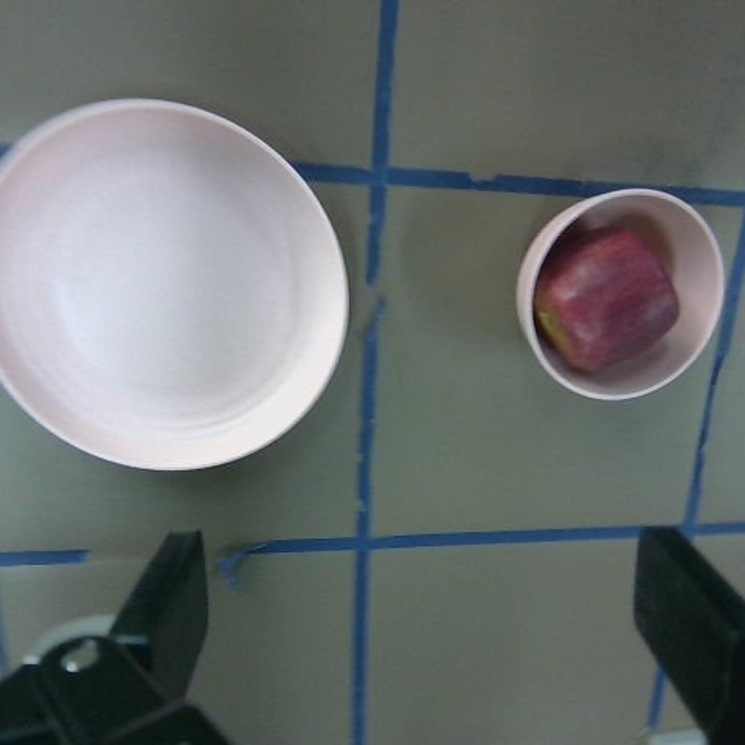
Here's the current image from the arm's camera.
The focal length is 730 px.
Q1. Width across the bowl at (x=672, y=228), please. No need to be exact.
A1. 5 inches

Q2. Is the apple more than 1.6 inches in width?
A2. yes

